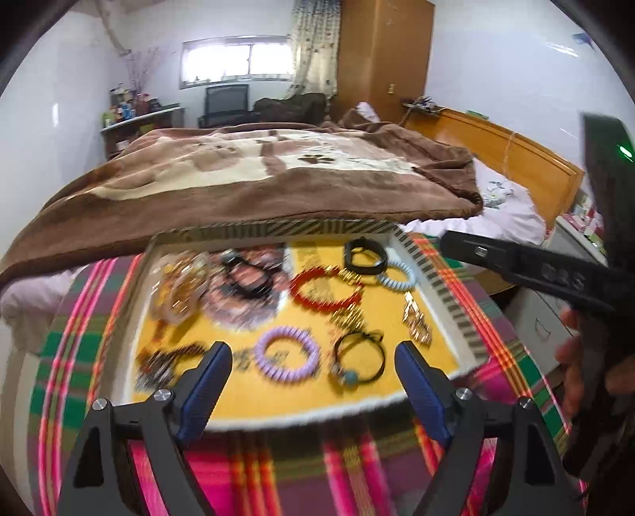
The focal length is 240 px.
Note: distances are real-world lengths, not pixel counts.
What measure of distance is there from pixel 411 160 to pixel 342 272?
1.074m

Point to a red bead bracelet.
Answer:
(323, 287)

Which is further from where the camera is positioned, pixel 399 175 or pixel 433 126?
pixel 433 126

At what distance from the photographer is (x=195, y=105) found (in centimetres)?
171.5

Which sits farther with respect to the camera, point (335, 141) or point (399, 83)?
point (399, 83)

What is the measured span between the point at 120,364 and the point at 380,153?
1.288 meters

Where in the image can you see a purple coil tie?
(287, 353)

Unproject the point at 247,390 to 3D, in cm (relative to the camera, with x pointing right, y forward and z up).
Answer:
(-5.3, 17.1, -8.8)

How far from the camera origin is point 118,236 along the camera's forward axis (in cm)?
34.6

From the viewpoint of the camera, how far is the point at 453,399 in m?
0.071

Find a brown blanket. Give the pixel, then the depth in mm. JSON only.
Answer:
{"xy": [258, 178], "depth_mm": 608}

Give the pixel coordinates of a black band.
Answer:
(363, 256)

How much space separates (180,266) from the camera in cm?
20.7

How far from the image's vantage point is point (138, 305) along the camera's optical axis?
0.671ft

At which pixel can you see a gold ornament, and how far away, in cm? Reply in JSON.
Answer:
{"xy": [416, 321], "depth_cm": 23.5}

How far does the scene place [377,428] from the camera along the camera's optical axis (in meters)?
0.158

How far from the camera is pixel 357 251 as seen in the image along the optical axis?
0.319 meters

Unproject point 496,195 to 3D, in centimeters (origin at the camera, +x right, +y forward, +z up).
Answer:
(75.7, 76.8, 34.6)

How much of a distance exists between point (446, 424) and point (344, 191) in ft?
2.047

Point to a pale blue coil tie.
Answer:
(397,274)

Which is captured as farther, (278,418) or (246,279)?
(246,279)

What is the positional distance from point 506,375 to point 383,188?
62.5 centimetres

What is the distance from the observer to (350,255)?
282mm
